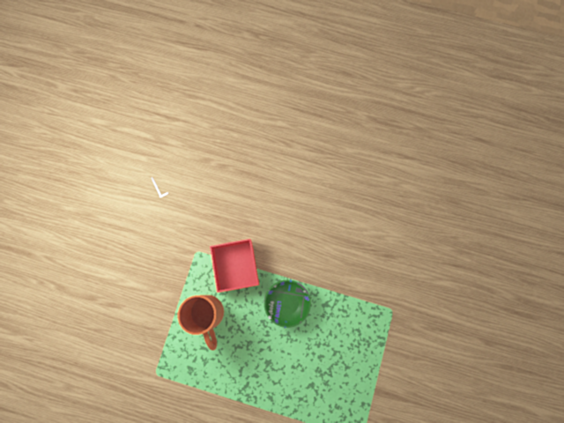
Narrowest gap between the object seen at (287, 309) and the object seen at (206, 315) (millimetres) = 81mm
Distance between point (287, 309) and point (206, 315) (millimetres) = 161mm
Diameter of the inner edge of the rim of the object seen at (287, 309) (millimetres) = 85mm
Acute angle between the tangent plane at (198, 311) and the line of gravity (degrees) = 90°
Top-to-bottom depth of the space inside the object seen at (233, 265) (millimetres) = 41mm
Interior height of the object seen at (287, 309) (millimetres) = 23mm
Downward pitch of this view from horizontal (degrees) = 79°
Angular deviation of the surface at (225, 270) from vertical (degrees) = 90°
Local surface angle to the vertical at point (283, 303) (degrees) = 90°
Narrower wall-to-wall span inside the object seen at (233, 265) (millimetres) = 76mm
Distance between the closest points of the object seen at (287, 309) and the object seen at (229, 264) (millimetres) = 20mm
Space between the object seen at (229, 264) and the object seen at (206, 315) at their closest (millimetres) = 12mm
